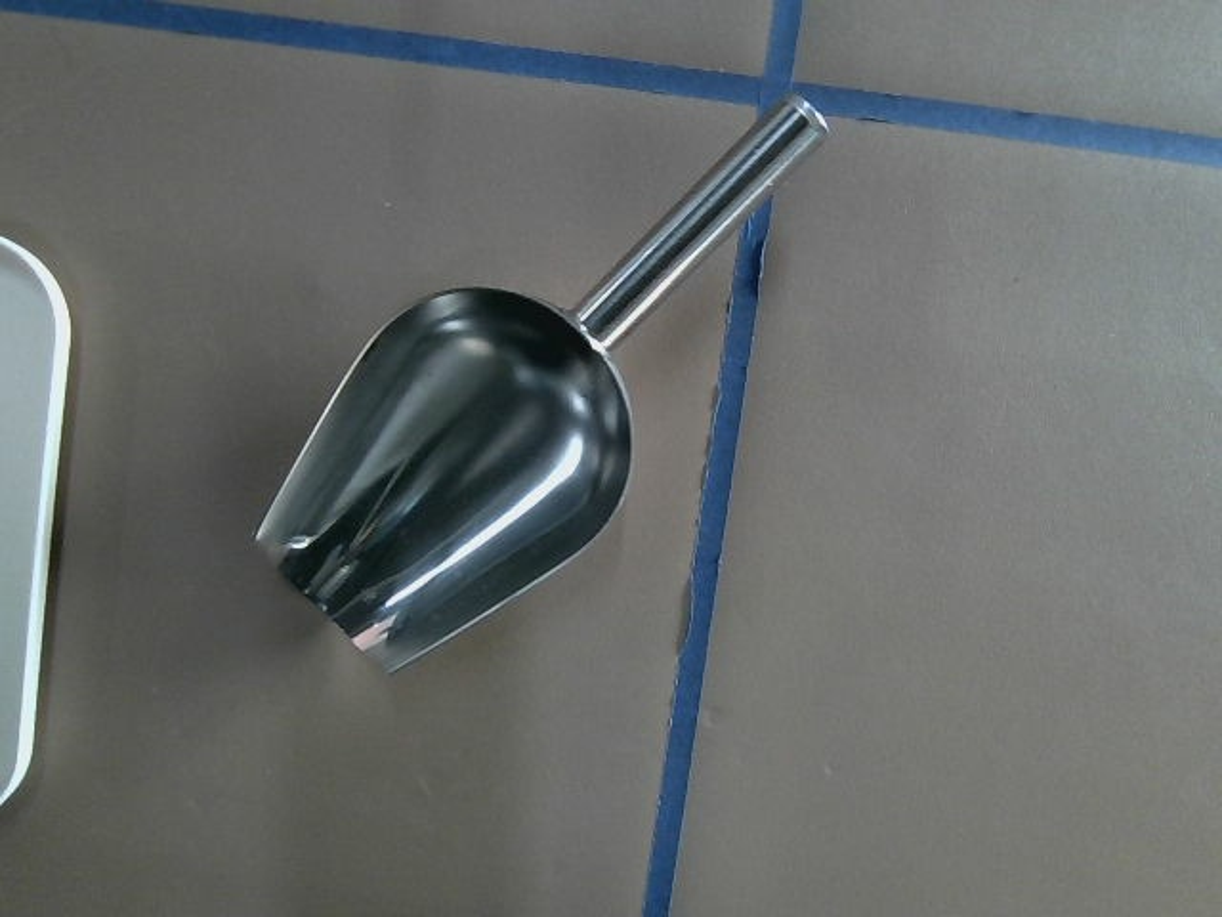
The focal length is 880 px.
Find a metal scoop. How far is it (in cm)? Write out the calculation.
Location: (464, 463)
Endpoints: (318, 603), (812, 108)
Span in the image = √((812 − 318)² + (603 − 108)²) = 699 px
Physical span ≈ 23.7 cm
Distance from the camera = focal length × physical span ÷ span in the image = 880 × 23.7 ÷ 699 = 29.8 cm
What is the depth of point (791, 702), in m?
0.33
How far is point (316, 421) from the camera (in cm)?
32.8
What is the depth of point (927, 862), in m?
0.34
